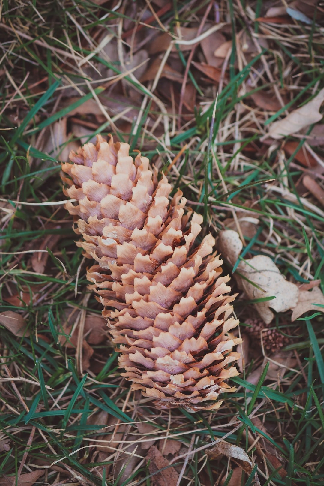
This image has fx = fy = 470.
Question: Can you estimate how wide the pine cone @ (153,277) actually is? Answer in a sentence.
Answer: The real width of the pine cone @ (153,277) is roughly 4.7 centimeters.

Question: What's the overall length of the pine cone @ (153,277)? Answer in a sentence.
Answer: A ruler laid along the pine cone @ (153,277) would read about 11.3 centimeters.

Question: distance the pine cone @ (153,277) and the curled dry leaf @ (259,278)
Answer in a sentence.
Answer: The 3D distance between the pine cone @ (153,277) and the curled dry leaf @ (259,278) comes to 6.8 centimeters.

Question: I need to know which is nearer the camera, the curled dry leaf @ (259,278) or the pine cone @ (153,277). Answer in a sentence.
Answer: Of the two, the curled dry leaf @ (259,278) and the pine cone @ (153,277), the one nearest the camera is the pine cone.

